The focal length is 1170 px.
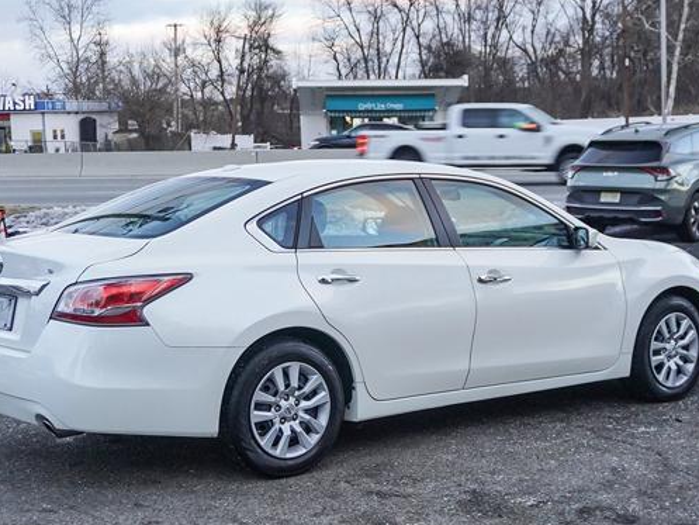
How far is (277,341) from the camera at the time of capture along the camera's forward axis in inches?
218

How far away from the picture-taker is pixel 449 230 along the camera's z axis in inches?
248

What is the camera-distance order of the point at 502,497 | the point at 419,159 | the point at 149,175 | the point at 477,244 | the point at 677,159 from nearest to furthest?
the point at 502,497
the point at 477,244
the point at 677,159
the point at 419,159
the point at 149,175

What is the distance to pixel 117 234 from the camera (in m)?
5.80

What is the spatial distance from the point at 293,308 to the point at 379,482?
0.94 meters

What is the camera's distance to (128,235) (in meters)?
5.71

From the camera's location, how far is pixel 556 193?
2404cm

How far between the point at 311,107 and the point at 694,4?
85.0 ft

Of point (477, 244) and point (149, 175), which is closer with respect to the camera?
point (477, 244)

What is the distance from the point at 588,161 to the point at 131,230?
1163 centimetres

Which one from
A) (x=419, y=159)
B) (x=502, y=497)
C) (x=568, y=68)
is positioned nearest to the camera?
(x=502, y=497)

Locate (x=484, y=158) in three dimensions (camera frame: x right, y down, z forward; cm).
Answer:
(306, -236, 2659)

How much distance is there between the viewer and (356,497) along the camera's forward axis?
5371 millimetres

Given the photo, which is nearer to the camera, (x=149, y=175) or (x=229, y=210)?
(x=229, y=210)

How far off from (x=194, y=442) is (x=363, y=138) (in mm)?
20176

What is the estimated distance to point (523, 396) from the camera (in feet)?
24.5

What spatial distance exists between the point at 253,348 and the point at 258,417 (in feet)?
1.07

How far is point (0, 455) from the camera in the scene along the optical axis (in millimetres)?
6051

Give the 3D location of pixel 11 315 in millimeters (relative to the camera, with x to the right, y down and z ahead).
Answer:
(-1599, 253, 5505)

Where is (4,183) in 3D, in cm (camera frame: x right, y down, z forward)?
(-994, -227, 3362)

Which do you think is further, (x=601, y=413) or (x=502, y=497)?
(x=601, y=413)

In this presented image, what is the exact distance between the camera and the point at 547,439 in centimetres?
637

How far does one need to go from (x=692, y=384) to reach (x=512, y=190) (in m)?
1.79
